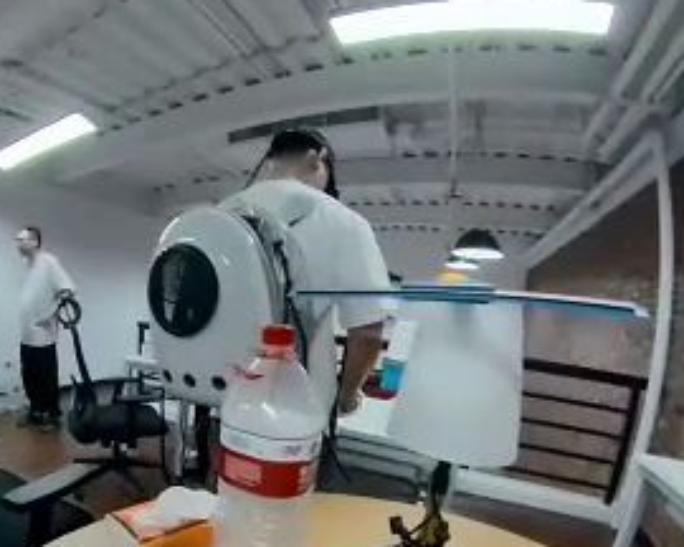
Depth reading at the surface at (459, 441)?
Roughly 40.1 cm.
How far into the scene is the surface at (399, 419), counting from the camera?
Roughly 44.0 cm.
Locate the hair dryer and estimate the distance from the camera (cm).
Hair dryer not visible.
